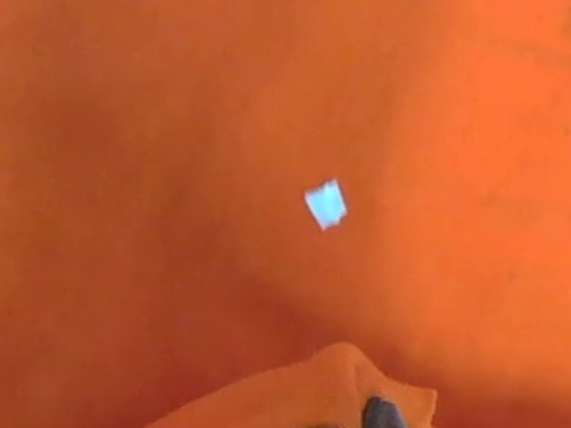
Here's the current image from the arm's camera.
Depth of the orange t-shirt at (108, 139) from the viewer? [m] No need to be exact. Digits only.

0.21

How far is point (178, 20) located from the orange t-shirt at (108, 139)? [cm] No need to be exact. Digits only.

3

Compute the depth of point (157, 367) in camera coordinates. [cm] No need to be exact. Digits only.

24

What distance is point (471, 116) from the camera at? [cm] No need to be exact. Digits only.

25

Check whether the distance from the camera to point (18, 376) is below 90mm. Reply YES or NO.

NO

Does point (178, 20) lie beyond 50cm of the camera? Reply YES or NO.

NO

